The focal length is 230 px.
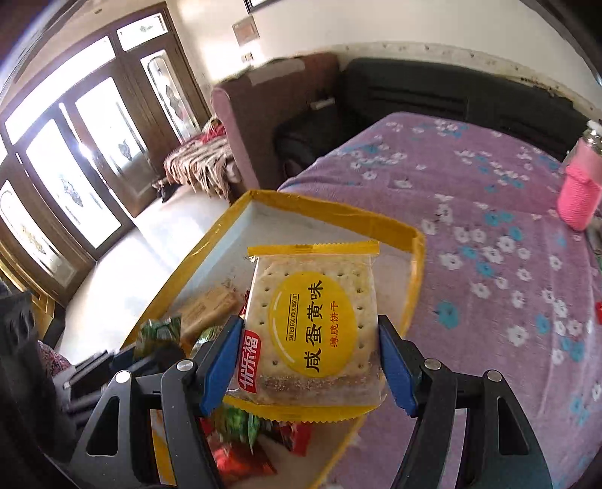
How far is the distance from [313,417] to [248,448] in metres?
0.101

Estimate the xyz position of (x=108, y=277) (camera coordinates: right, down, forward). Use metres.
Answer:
(-2.077, 0.192, 1.745)

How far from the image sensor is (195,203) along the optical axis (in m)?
2.002

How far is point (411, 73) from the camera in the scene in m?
0.927

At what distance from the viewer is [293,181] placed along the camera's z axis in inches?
13.88

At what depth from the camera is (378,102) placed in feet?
3.750

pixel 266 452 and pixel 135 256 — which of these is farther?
pixel 135 256

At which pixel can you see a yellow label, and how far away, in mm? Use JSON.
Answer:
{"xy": [314, 327], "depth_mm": 103}

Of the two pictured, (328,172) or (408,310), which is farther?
(328,172)

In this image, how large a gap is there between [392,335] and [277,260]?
7.3 cm

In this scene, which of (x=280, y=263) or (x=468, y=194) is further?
(x=468, y=194)

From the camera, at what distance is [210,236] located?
262 mm

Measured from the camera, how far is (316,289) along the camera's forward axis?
11.5cm

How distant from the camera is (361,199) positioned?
0.972ft

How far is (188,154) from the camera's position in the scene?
1833 mm

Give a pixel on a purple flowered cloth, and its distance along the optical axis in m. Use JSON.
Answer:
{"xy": [489, 211], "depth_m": 0.221}

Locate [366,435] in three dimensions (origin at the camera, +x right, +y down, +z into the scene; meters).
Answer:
(0.048, 0.143, 0.142)

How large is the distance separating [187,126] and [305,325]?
3.287m

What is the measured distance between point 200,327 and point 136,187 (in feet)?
9.798

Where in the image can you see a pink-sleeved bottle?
(579, 192)
